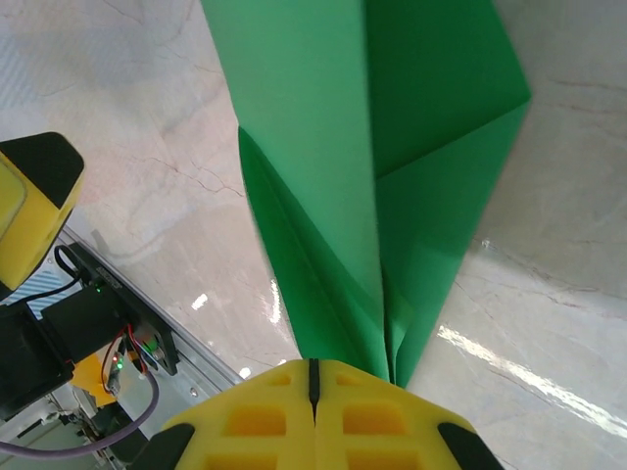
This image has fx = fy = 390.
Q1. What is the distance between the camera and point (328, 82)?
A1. 0.111 meters

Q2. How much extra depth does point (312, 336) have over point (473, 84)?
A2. 0.057 meters

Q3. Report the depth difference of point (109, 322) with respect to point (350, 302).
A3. 0.233 meters

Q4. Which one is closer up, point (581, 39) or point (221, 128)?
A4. point (581, 39)

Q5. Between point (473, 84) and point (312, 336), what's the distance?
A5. 0.098 meters

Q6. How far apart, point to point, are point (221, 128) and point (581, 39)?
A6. 0.123 meters

